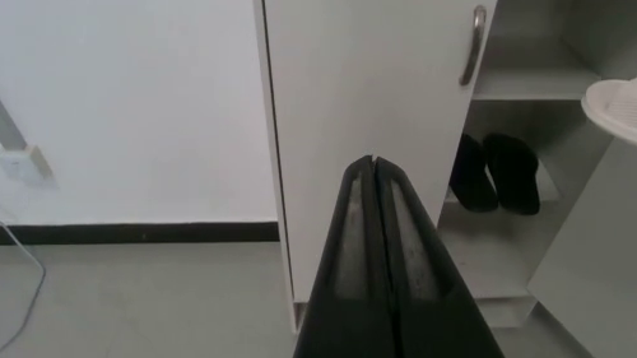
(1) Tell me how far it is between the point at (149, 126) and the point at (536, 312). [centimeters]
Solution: 82.9 centimeters or so.
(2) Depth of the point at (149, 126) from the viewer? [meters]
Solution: Approximately 0.750 meters.
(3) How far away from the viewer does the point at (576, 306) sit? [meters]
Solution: That's 0.621 meters.
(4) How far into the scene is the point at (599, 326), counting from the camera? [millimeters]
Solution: Close to 593 millimeters.
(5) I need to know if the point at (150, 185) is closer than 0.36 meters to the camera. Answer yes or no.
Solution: no
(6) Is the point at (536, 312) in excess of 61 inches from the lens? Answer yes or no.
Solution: no
